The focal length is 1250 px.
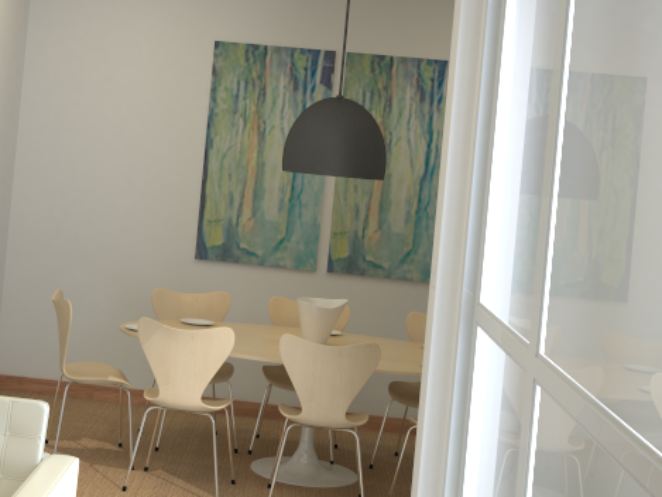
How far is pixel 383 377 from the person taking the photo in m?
8.66

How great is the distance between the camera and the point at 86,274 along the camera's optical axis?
8.57 metres

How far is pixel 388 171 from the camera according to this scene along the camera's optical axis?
8.54m

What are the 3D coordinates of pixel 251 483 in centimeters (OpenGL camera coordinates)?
(-44, -128, -698)

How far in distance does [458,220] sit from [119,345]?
12.5 ft

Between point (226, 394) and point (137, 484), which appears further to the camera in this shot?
point (226, 394)

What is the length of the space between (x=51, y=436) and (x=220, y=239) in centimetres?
185

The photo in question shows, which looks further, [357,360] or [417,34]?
[417,34]

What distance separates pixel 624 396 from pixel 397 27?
19.1 feet

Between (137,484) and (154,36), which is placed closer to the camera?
(137,484)

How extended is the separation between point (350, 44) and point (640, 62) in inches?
220

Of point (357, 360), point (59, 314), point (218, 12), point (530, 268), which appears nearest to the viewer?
point (530, 268)

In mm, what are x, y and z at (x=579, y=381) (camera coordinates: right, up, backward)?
(643, -343, -3405)

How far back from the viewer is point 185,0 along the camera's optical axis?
27.7 feet

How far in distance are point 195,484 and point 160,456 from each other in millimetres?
569

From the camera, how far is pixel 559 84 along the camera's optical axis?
12.8ft

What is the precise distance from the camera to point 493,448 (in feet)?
15.3

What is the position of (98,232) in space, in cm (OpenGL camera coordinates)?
(-160, 11, -855)

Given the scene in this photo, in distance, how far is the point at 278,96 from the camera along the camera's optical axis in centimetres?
849

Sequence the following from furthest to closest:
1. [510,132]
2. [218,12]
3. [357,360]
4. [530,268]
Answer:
1. [218,12]
2. [357,360]
3. [510,132]
4. [530,268]

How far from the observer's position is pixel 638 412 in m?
2.83

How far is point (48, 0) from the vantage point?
8.42m

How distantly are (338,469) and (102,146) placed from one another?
274 centimetres
